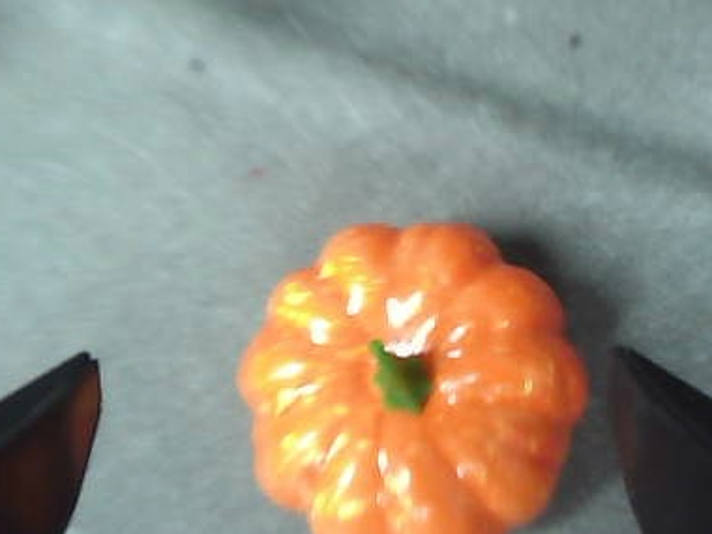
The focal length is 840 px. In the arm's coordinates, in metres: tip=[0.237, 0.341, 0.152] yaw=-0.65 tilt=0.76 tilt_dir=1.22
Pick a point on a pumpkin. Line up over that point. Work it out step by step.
Pumpkin: at (415, 394)
Spot straight below the gripper: (422, 407)
Offset right in the picture ≈ -0.002 m
Offset up in the picture ≈ 0.002 m
Picture right, in the arm's axes = (cos(yaw), sin(yaw)) = (cos(-0.65), sin(-0.65)) = (0.796, -0.605)
Picture up, in the arm's axes = (-sin(yaw), cos(yaw)) = (0.605, 0.796)
Move = offset right × picture right + offset up × picture up = -0.002 × (0.796, -0.605) + 0.002 × (0.605, 0.796) = (0.000, 0.003) m
Goal = tip + move = (0.237, 0.341) + (0.000, 0.003) = (0.237, 0.344) m
Distance to move = √(0.000² + 0.003²) = 0.003 m
Already lined up (within 0.02 m)? 0.003 < 0.02, so yes
